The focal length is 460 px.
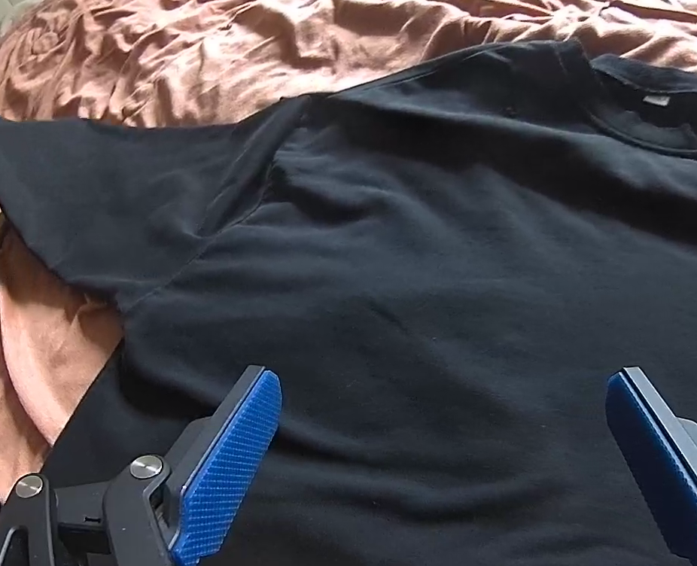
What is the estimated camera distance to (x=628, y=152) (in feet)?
0.777

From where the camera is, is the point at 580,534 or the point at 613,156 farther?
the point at 613,156

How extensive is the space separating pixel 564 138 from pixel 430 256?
0.108 m

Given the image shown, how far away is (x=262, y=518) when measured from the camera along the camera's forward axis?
0.609 ft

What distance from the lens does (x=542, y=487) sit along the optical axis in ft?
0.540

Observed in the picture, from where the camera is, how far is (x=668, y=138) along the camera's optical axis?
0.781 ft

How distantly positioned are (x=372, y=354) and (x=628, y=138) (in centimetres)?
20.2

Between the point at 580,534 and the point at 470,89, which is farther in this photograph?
the point at 470,89

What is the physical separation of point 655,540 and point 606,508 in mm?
26

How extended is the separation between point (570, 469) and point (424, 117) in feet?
0.722

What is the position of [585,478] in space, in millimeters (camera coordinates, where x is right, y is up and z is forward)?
(90, -80, 161)

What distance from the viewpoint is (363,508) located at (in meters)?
0.179

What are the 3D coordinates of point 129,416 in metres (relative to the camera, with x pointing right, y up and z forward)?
(-0.119, -0.071, 0.229)

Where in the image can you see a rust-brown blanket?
(314, 4)

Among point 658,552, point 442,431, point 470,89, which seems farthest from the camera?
point 470,89

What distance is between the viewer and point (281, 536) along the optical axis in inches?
7.03

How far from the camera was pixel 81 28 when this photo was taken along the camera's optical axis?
586 mm

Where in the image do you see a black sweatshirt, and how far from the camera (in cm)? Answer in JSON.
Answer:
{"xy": [487, 267], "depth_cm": 23.0}

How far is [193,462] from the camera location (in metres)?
0.085
